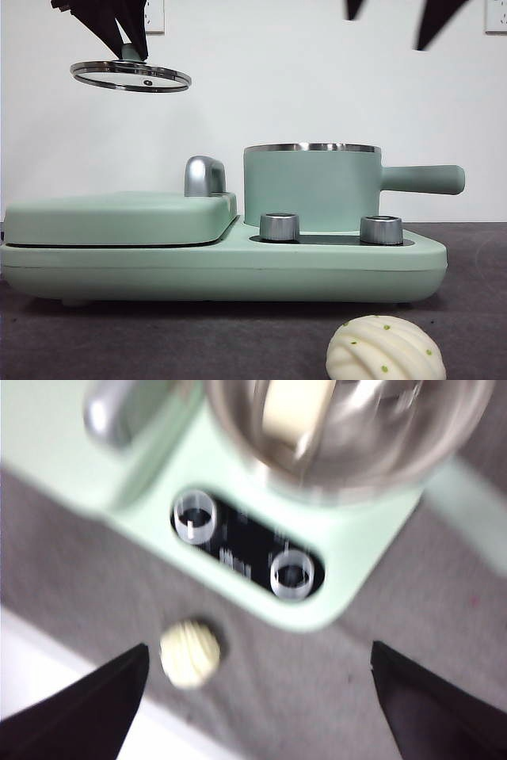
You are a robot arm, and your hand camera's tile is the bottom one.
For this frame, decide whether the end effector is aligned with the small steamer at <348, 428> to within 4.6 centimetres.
no
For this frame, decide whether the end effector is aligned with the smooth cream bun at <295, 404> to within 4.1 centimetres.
no
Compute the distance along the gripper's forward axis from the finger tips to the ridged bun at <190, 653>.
16.9 centimetres
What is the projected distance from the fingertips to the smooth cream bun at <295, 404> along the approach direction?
13.1 centimetres
